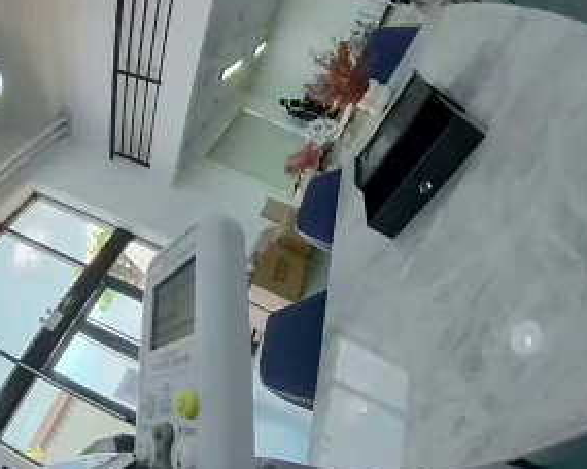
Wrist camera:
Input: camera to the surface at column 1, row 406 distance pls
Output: roughly 1.95 meters
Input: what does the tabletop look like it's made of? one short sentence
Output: It looks like marble or a marble-effect surface.
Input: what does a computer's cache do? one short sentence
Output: It keeps frequently used data close at hand so it can be accessed faster.
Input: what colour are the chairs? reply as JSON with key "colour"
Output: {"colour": "blue"}
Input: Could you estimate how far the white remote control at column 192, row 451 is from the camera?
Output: roughly 0.07 meters
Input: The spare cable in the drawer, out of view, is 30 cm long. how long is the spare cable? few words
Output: 30 cm
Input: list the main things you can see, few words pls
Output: remote, table, open container, chairs, cardboard boxes, plants, windows
